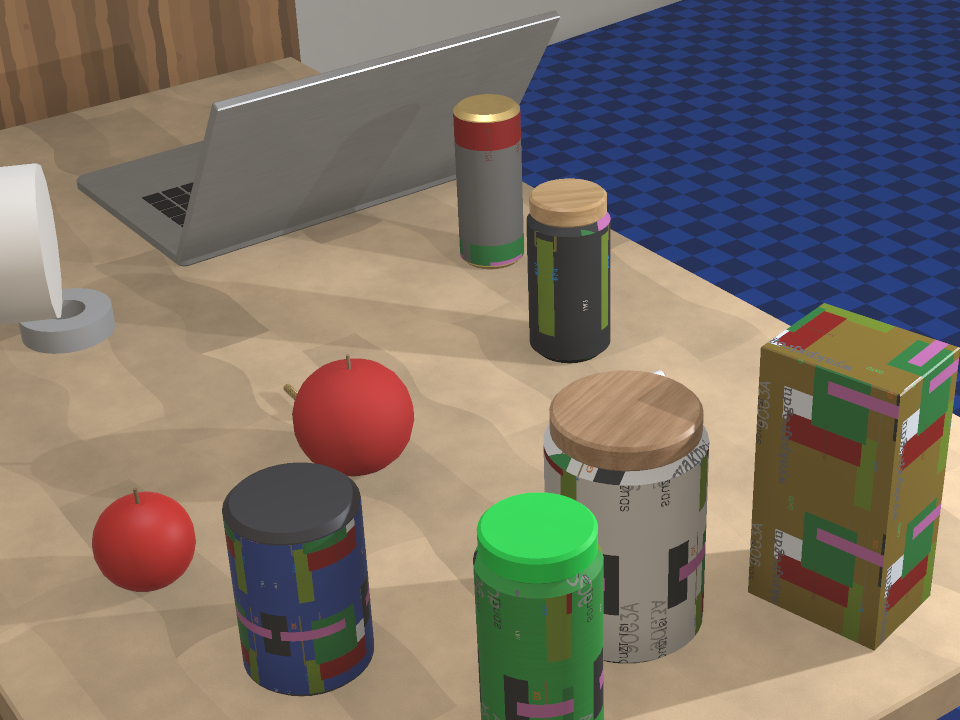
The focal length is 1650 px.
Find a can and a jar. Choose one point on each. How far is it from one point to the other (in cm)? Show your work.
Can: pixel (489, 180), depth ~ 130.4 cm
Jar: pixel (539, 610), depth ~ 77.9 cm
Offset across the image ~ 26.1 cm
Depth offset = 130.4 - 77.9 = 52.5 cm
Distance = sqrt(offset across the image**2 + depth offset**2) = sqrt(26.1**2 + 52.5**2) = 58.6 cm
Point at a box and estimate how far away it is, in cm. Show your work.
Position in the image: (850, 471)
Edges: (826, 628), (864, 316)
Apparent span = sqrt((864 - 826)**2 + (628 - 316)**2) = 314 px
Real span ~ 17.9 cm
Distance from the camera = focal length * real span / apparent span = 1650 * 17.9 / 314 = 94.1 cm
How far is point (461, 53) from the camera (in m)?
1.327
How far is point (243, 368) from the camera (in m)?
1.222
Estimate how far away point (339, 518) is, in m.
0.862
